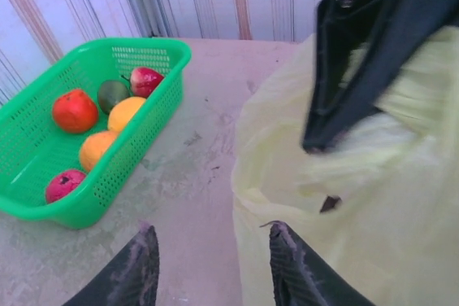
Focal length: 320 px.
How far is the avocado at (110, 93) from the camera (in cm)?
56.2
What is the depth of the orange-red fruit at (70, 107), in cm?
55.1
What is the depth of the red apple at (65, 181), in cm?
39.3
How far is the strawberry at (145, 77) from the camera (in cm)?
59.7
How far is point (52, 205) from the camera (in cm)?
34.6
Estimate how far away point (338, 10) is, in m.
0.135
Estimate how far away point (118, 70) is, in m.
0.661
